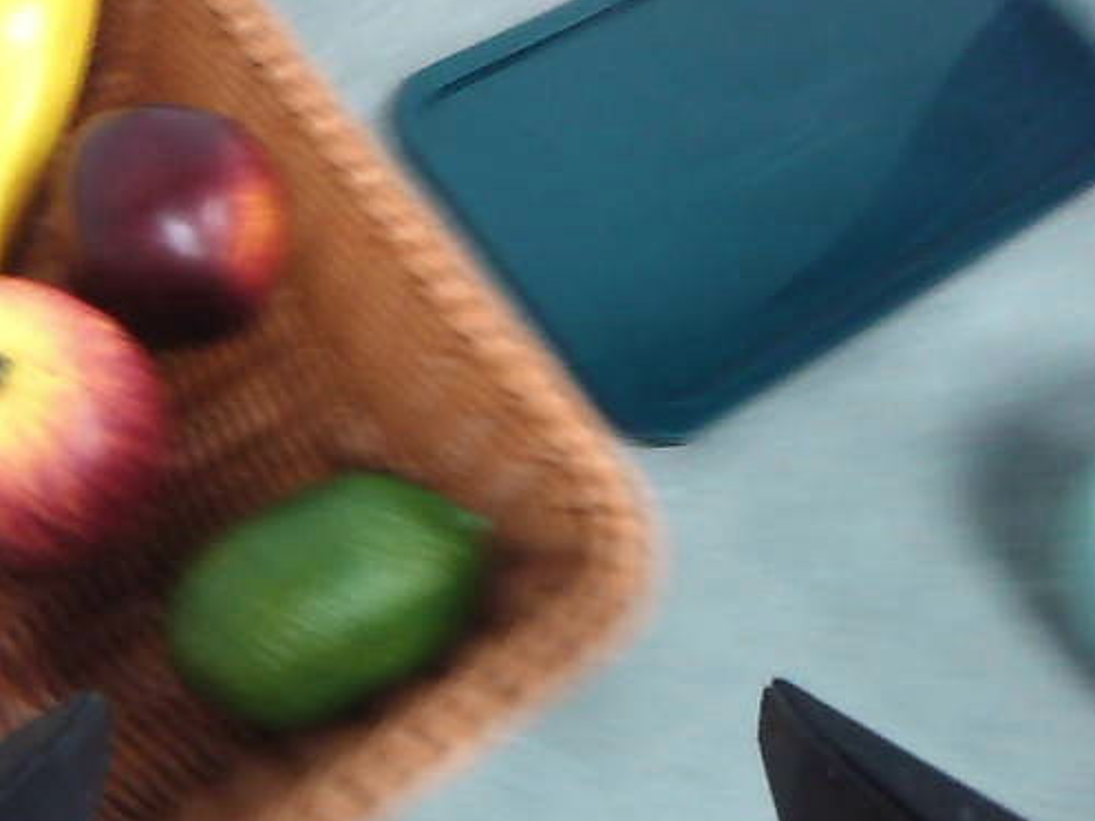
From the lens, the red-orange peach seen at <14, 411> is about 24.5 cm away.
The dark maroon fruit seen at <175, 212> has a width of 5.9 cm.
Measured in 3D, the distance from the dark maroon fruit seen at <175, 212> to the avocado seen at <323, 596> is 11.8 cm.
